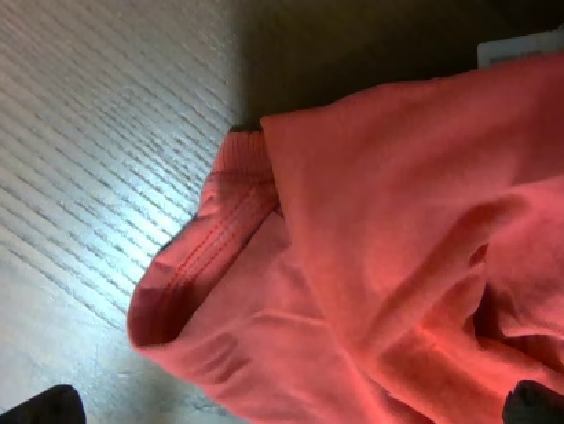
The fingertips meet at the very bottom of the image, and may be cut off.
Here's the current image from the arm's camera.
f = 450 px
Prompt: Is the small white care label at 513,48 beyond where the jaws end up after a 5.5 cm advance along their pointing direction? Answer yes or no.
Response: Yes.

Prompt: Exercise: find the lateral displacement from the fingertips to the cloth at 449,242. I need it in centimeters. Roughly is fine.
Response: Right by 5 cm.

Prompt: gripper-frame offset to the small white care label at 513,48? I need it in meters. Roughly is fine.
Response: Right by 0.07 m, up by 0.07 m, forward by 0.09 m.

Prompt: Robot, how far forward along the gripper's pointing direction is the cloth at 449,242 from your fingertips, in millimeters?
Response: 50 mm.

